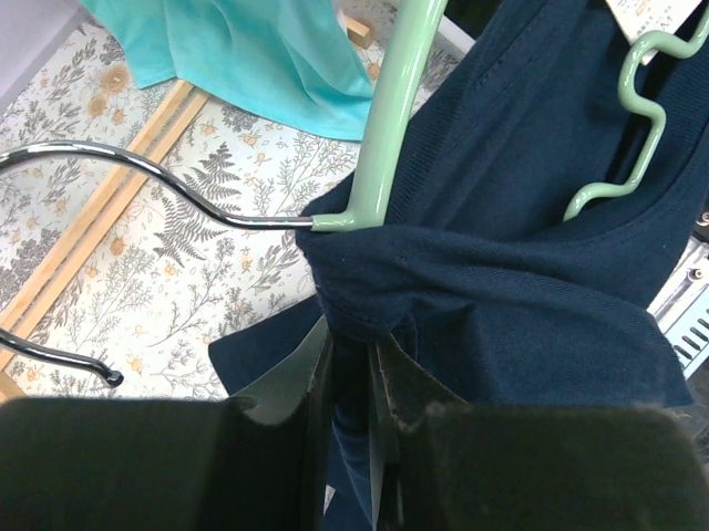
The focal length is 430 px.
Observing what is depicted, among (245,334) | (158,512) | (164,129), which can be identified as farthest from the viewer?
(164,129)

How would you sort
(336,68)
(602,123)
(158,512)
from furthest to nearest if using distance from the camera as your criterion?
(336,68) > (602,123) > (158,512)

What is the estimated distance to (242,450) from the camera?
1.69 inches

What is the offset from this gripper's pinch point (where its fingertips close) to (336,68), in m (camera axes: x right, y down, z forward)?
(-0.017, -0.216, 0.267)

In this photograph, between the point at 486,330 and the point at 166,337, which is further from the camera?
the point at 166,337

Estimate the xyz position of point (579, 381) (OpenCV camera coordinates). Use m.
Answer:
(0.068, 0.034, 0.131)

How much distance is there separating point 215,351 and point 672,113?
44.1 centimetres

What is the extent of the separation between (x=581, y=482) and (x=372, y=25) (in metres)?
0.565

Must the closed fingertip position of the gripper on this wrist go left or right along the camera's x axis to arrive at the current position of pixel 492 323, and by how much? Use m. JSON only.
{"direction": "right", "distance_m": 0.043}

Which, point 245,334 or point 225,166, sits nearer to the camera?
point 245,334

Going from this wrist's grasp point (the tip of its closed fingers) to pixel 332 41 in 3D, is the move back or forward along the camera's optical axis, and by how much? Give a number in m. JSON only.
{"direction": "forward", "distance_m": 0.226}

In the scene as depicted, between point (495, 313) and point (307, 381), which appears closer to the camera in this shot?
point (307, 381)

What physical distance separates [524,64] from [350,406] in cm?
11.3

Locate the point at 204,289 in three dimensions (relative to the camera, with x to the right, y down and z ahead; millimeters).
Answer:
(-178, 21, 500)

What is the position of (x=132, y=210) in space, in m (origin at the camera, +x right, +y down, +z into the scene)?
(-0.280, -0.076, 0.531)

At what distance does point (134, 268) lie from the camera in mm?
520

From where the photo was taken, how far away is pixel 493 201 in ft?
0.476

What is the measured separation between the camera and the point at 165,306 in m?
0.505

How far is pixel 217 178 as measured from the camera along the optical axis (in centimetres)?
51.7

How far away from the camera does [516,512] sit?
0.098ft

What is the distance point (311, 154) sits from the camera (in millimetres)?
500

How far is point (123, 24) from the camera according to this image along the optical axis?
1.758ft

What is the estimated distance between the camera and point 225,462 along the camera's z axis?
0.038 m

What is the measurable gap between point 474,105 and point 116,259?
0.522 meters

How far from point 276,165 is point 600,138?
406 mm

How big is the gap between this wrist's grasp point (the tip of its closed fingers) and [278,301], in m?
0.343

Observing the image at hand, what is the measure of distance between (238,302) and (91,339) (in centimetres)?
19.5
